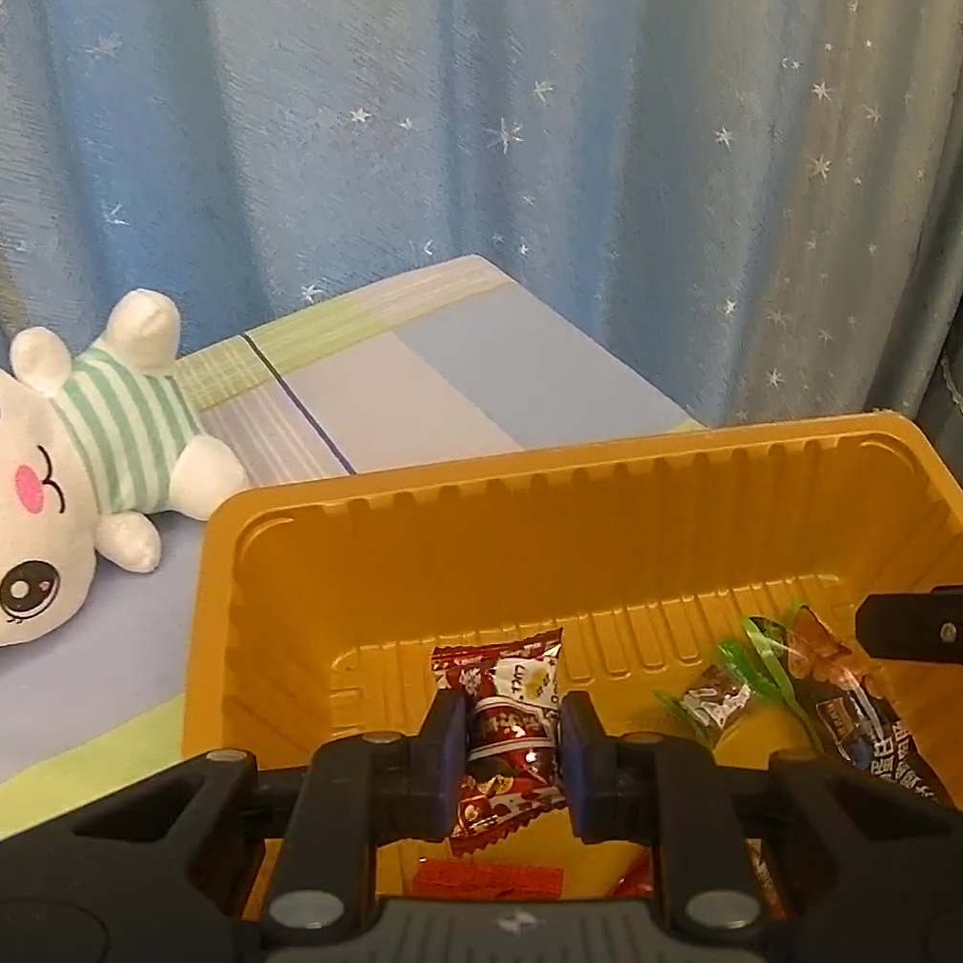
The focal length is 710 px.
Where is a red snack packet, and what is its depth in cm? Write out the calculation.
Location: (511, 784)
Edge pixels: (495, 644), (514, 829)
Span in pixels = sqrt((514 - 495)^2 + (829 - 644)^2) = 186 px
Real span: about 4.0 cm
Depth = focal length * real span / span in pixels = 710 * 4.0 / 186 = 15.3 cm
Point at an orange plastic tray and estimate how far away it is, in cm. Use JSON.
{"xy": [642, 547], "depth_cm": 26.5}
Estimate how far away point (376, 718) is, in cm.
25.0
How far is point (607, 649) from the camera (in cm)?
27.0
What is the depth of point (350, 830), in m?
0.076
